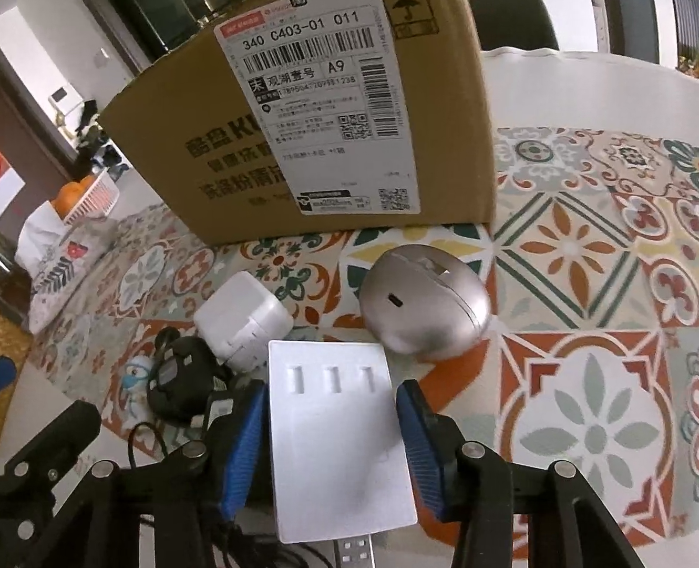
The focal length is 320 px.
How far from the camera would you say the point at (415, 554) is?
Around 3.5 in.
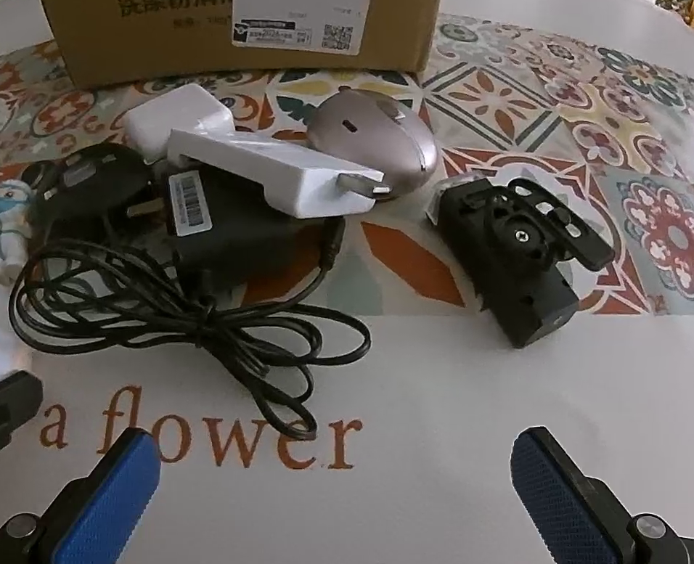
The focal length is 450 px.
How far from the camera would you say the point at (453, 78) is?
Around 10.3 in.
